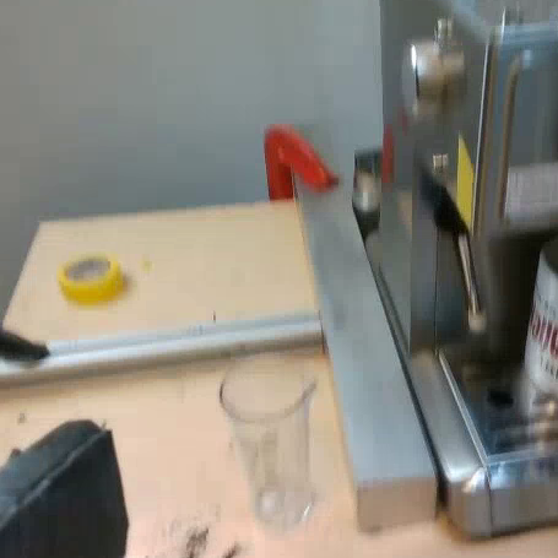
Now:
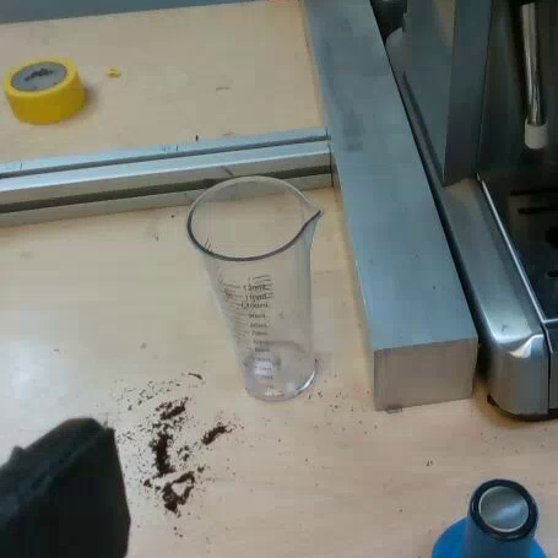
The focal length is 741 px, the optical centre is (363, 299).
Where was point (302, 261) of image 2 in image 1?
[302, 419]
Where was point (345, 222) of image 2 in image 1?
[334, 385]
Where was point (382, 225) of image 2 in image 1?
[363, 387]
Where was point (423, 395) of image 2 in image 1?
[397, 522]
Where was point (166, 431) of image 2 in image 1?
[193, 550]
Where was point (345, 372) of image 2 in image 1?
[335, 505]
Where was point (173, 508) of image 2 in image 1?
out of view
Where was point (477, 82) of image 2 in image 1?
[431, 284]
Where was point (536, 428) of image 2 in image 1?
[485, 548]
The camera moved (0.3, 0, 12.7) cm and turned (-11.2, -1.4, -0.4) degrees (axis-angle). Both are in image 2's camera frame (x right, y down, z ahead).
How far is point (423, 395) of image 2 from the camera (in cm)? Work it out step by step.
Match in image 1: (397, 522)
Lens distortion: small
Without the rotation = (397, 522) rotated by (11.2, 1.4, 0.4) degrees = (413, 371)
Disparity in y = 371 - 395 = -24 px
Pixels from centre = 371 - 299 = 72 px
Depth = (focal length * move down - pixels from centre * move ahead) / disparity = (741 * 0 - 72 * 12.7) / (-24) = (0 - 914.4) / (-24) = -914.4 / (-24) = 38.1 cm
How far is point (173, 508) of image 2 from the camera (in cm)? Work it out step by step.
Match in image 1: out of view, so can't triangulate
Depth by eye ~ 35.6 cm
